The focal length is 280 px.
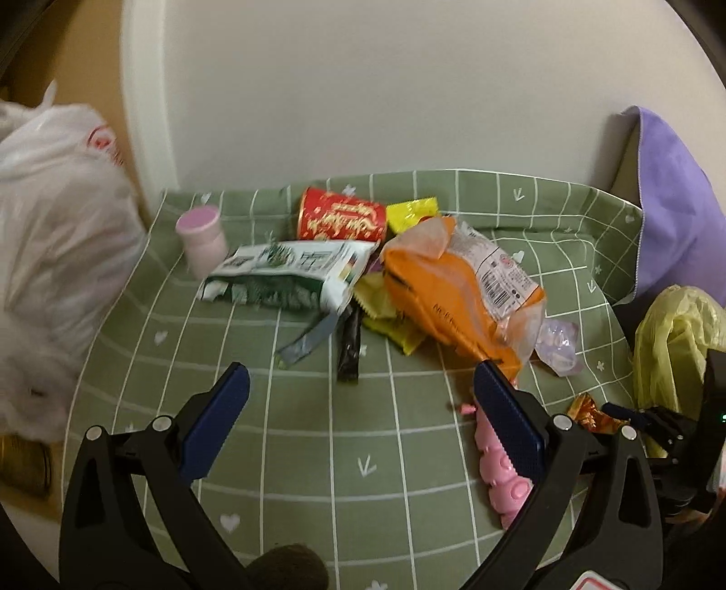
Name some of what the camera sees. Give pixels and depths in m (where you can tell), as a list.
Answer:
- small pink bottle (204,241): 0.242 m
- bread bag (454,291): 0.192 m
- red cup (340,218): 0.250 m
- white plastic bag (59,218)
- yellow wrapper (413,211): 0.281 m

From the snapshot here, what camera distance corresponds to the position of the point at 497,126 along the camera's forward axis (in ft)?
0.82

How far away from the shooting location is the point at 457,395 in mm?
210

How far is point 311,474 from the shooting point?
6.23 inches

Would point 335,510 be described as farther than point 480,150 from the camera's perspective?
No

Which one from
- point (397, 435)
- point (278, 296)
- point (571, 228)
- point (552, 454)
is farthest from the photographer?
point (571, 228)

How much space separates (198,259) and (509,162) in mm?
370

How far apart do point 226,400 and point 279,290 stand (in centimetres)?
14.0

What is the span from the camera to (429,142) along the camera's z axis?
270mm

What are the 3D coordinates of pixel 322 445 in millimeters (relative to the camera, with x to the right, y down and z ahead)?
(-26, 109, 174)

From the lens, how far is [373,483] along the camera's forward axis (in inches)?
6.22

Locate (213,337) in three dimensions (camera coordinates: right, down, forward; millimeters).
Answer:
(-131, 42, 224)

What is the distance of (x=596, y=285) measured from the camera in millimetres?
250

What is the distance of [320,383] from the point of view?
0.21 meters

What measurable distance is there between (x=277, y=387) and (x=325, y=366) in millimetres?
42

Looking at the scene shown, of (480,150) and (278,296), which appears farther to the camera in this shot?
(480,150)

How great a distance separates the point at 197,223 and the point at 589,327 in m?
0.44

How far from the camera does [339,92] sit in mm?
231
